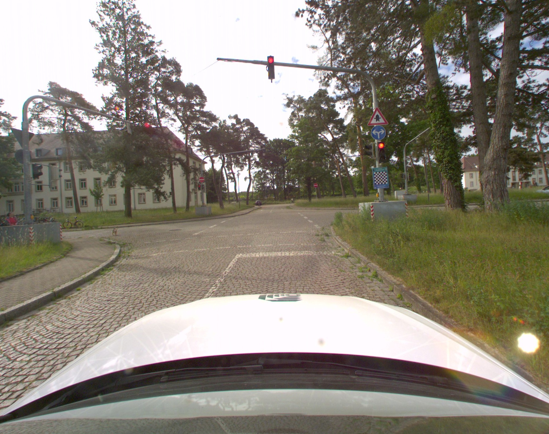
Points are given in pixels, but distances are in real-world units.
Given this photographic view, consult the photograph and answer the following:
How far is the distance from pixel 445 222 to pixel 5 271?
12.4 m

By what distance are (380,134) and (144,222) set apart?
2071 cm

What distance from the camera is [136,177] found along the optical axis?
21811mm

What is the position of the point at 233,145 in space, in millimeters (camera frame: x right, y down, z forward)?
(-5061, -8722, 31227)

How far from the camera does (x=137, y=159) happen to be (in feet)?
81.0

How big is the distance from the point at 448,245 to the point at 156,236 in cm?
1283

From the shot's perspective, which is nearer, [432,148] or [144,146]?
[432,148]

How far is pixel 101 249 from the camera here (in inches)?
399

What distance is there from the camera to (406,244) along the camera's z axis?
225 inches

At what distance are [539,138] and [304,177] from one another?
69.5 metres

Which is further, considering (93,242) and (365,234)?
(93,242)

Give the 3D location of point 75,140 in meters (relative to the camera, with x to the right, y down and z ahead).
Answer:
(-32.63, -12.50, 41.58)

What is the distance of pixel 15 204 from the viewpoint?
170 feet

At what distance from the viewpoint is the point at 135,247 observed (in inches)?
423

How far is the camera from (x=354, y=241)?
7.33m

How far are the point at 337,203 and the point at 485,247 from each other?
27586 mm

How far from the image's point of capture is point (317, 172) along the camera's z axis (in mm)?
37401

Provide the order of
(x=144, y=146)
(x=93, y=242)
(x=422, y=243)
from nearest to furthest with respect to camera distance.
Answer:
(x=422, y=243), (x=93, y=242), (x=144, y=146)

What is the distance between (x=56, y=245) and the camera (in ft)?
33.3

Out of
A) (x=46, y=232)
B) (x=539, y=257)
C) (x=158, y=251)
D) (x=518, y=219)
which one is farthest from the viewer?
(x=46, y=232)

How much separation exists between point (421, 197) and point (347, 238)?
24.8 metres

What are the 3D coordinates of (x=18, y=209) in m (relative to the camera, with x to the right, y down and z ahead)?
(-51.18, -1.64, 51.83)

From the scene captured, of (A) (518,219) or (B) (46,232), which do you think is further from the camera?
(B) (46,232)
